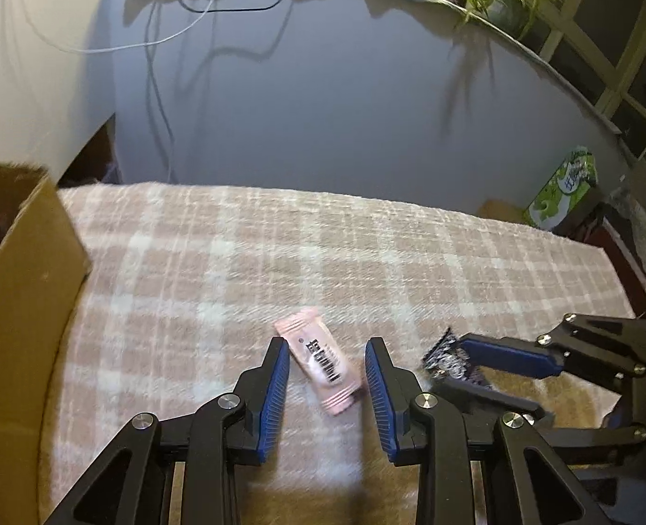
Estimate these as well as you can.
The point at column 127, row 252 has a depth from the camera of 14 cm.
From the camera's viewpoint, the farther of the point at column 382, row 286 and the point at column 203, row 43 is the point at column 203, row 43.
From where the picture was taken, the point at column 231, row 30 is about 37 cm away.
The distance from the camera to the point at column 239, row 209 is 17 cm.
